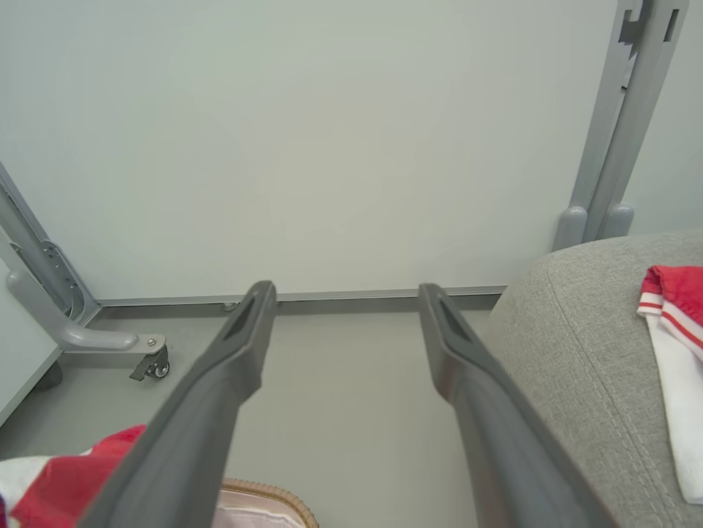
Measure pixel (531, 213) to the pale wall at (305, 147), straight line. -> 37.1 centimetres.
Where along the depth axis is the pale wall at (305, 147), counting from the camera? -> 53.9 centimetres.
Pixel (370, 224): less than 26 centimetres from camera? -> No.
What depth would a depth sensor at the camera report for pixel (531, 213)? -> 58.4 centimetres.
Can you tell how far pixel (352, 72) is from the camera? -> 47.6 centimetres.
